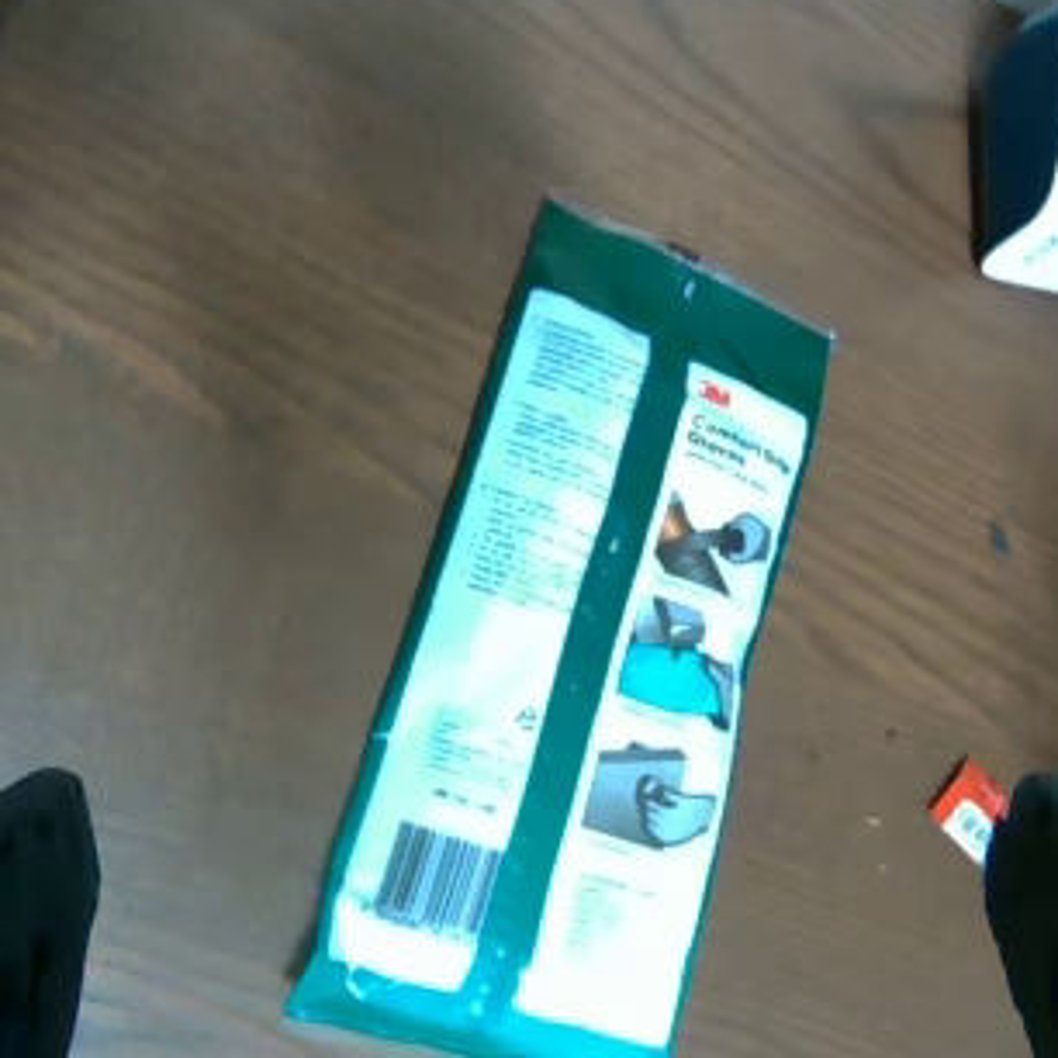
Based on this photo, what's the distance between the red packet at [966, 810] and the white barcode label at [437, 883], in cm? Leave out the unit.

23

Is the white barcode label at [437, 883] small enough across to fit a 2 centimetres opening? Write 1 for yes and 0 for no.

0

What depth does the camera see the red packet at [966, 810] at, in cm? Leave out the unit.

46

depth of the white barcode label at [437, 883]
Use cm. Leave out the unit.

37

